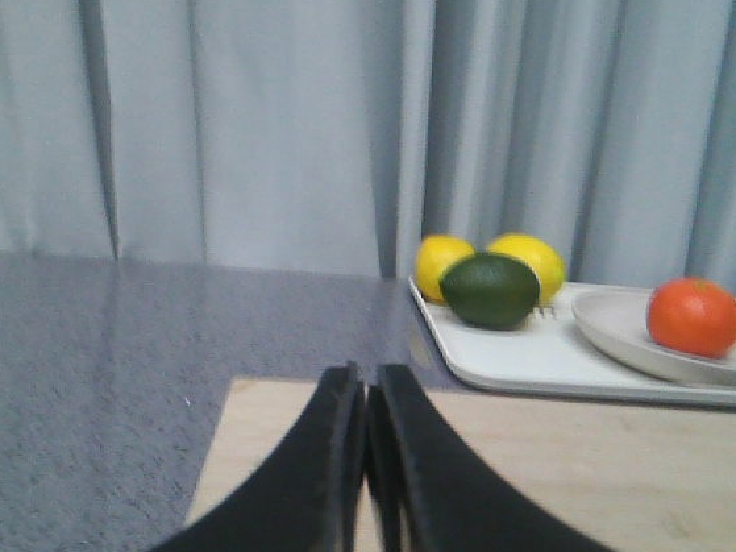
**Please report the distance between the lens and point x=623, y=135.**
28.9 inches from the camera.

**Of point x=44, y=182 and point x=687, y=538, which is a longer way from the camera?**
My answer is point x=44, y=182.

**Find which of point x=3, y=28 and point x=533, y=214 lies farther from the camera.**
Looks like point x=533, y=214.

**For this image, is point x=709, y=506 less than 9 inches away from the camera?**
nope

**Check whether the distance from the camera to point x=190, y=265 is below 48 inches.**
yep

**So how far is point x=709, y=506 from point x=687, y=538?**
roughly 1.3 inches

